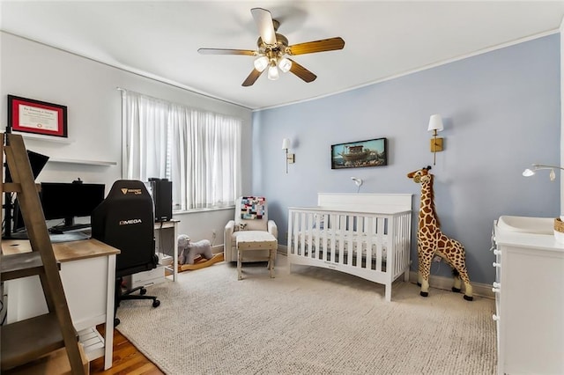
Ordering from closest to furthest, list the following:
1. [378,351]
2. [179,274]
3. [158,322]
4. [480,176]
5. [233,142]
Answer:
[378,351] < [158,322] < [480,176] < [179,274] < [233,142]

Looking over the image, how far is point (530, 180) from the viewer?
95.5 inches

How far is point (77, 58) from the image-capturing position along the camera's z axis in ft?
9.04

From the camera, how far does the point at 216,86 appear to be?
360 centimetres

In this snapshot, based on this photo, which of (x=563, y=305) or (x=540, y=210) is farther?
(x=540, y=210)

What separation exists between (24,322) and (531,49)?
409 cm

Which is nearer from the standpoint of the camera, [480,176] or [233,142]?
[480,176]

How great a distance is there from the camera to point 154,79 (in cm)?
337

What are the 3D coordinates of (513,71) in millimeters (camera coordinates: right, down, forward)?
(2236, -1120, 2510)

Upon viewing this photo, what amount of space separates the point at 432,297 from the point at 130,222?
2.87 metres

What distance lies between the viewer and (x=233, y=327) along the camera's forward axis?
2021 millimetres

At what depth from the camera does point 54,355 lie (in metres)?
1.12

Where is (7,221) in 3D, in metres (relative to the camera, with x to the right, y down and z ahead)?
(-1.96, 0.24, 1.86)

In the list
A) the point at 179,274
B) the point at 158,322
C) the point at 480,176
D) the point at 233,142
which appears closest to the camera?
the point at 158,322

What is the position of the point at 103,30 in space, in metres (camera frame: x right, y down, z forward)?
(-1.59, -1.40, 2.31)

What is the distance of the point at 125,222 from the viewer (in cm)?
206

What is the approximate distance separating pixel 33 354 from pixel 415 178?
3.06 meters

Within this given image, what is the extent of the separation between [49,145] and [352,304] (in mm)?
3352

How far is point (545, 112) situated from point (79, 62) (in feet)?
15.2

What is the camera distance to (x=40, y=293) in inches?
54.7

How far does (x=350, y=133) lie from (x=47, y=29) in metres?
3.38

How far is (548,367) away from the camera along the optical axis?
4.40 ft
